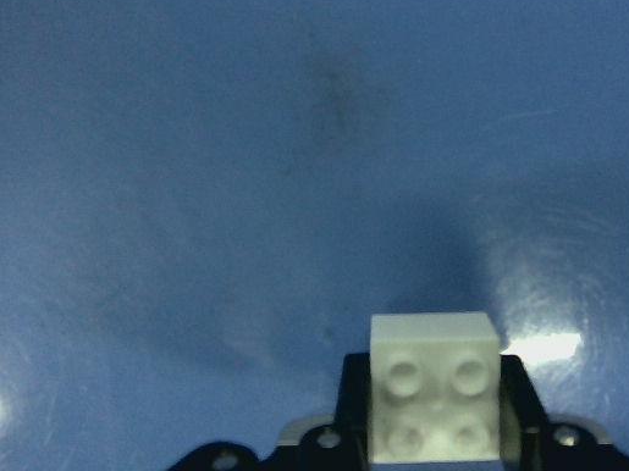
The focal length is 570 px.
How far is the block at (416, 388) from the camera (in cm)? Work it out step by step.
Real size: about 3.1 cm
Edges: (371, 388), (497, 388)
Size in pixels = 497 - 371 = 126 px
Distance from the camera = focal length * real size / size in pixels = 570 * 3.1 / 126 = 14.0 cm
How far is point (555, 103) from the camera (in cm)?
16.2
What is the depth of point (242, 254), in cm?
15.7
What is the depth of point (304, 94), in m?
0.156
